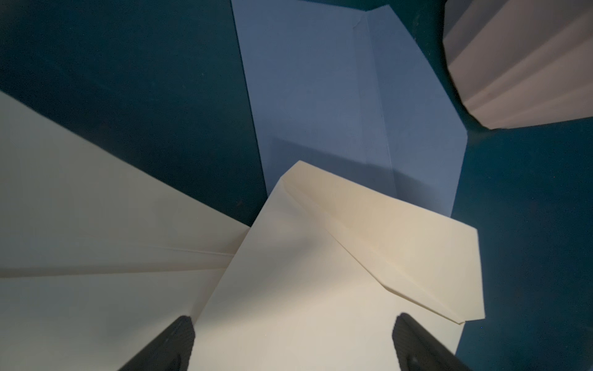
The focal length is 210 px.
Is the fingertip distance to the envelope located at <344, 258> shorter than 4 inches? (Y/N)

Y

